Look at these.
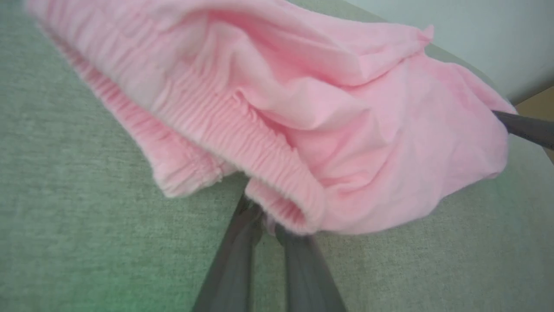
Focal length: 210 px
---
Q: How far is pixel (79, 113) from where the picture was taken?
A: 89 mm
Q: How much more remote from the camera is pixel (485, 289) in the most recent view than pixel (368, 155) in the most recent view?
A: 41 mm
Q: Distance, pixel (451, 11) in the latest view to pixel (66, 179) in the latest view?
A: 700 mm
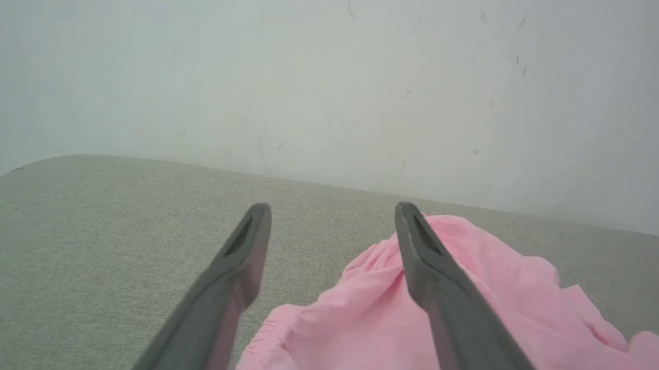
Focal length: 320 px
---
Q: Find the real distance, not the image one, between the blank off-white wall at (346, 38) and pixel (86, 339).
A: 457 mm
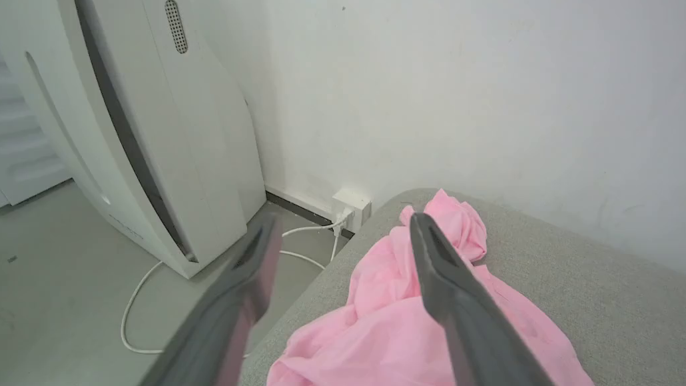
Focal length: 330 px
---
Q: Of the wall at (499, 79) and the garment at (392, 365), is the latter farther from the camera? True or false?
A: false
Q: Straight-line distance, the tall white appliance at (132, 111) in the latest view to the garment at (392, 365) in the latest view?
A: 548 mm
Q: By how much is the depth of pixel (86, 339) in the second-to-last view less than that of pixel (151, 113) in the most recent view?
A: 366 mm
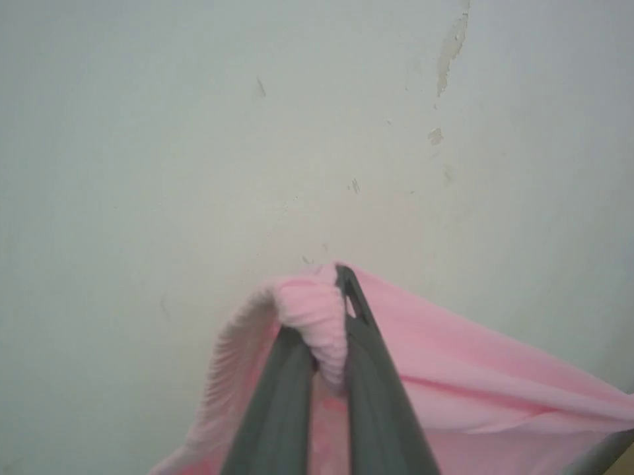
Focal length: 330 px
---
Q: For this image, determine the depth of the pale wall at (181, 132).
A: 266 mm
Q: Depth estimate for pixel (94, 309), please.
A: 297 mm
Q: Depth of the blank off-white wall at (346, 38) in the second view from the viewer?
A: 478 mm
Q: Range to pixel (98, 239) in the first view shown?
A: 76 mm
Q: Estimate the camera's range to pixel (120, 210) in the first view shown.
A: 82 mm
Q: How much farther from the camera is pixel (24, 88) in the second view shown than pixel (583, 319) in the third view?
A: 206 mm
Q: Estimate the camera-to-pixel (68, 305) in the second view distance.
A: 220 mm
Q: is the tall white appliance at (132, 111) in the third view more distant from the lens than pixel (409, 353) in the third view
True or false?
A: true
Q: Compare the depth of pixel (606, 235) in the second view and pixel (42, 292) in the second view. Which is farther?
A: pixel (606, 235) in the second view
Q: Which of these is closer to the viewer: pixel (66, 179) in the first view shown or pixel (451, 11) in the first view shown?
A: pixel (66, 179) in the first view shown
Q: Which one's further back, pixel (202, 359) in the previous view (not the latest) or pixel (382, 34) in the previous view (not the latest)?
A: pixel (382, 34) in the previous view (not the latest)
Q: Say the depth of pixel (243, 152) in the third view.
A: 878 mm
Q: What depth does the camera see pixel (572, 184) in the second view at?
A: 595 mm
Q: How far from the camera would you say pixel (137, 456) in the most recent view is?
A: 363 mm
